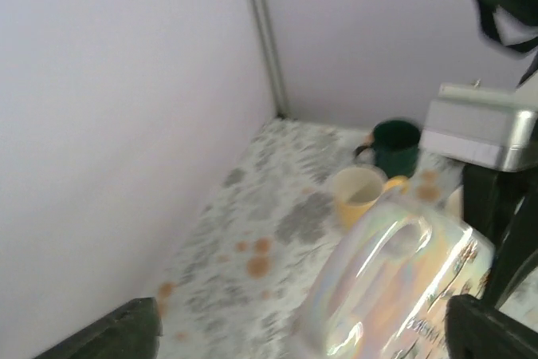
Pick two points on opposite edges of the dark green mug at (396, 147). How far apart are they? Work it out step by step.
Physical size ~ 9.1 cm
Endpoints: (372, 133), (417, 160)
Size in the image = sqrt((417 - 372)**2 + (160 - 133)**2) = 52 px
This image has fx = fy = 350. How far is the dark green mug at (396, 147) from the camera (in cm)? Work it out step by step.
Distance from the camera = focal length * physical size / size in the image = 350 * 9.1 / 52 = 61.2 cm
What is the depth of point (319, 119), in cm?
85.9
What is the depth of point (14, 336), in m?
0.393
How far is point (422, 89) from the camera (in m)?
0.701
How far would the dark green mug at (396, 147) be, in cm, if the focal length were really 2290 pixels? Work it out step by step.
Distance from the camera = focal length * physical size / size in the image = 2290 * 9.1 / 52 = 400.8 cm
